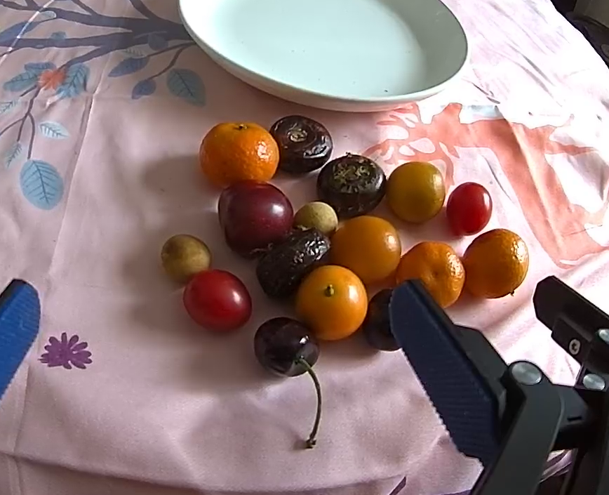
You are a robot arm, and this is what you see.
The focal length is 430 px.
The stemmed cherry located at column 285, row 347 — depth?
The camera is 185 millimeters from the stemmed cherry located at column 285, row 347.
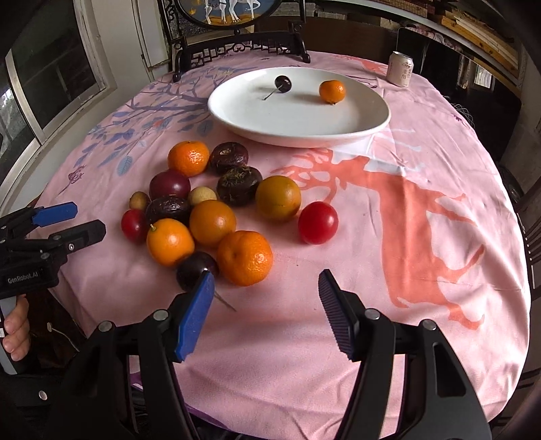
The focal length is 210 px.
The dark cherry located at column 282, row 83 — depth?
The camera is 284 millimeters from the dark cherry located at column 282, row 83.
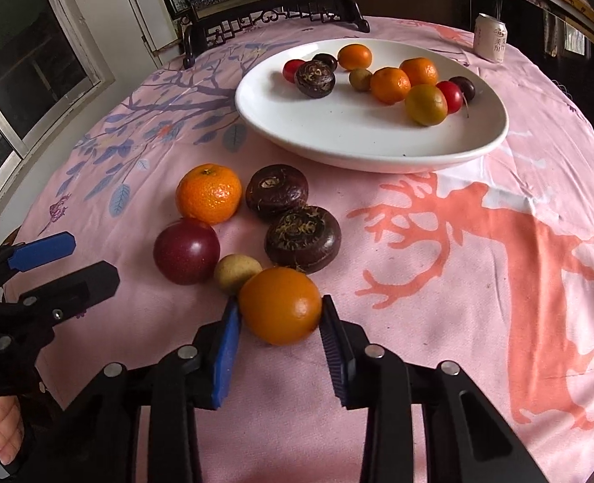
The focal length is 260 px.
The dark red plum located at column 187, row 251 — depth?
The camera is 127 millimeters from the dark red plum located at column 187, row 251.
